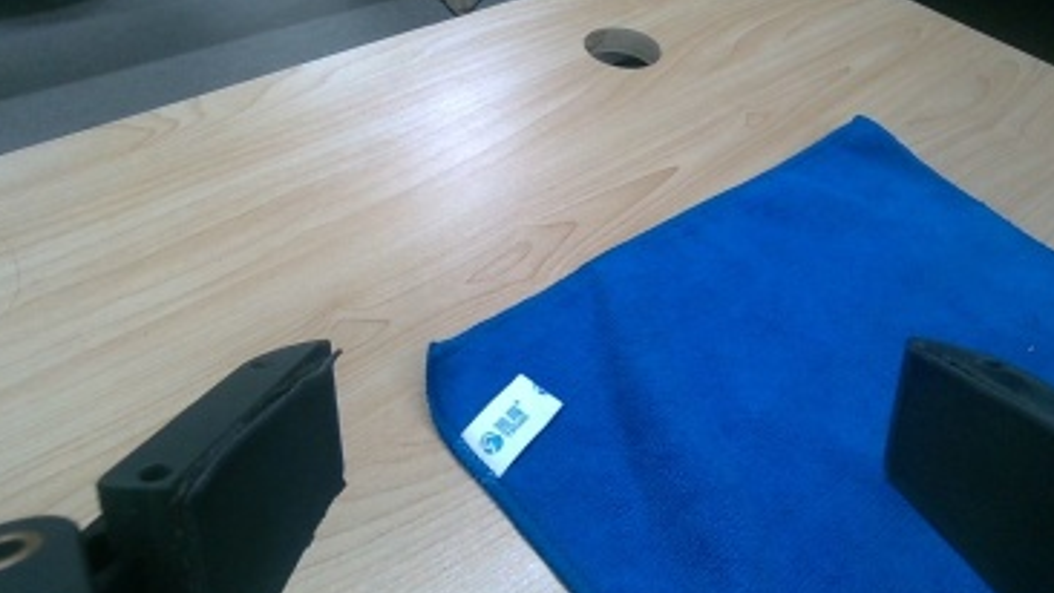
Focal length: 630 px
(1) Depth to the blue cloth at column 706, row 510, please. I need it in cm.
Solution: 20.8 cm from the camera.
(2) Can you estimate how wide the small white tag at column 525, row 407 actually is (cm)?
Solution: Best guess: 1.9 cm.
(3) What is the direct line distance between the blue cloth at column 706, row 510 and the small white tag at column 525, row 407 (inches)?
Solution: I get 2.8 in.
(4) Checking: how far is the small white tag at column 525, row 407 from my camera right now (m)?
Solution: About 0.228 m.
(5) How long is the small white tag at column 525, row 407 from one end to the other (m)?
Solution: Around 0.034 m long.
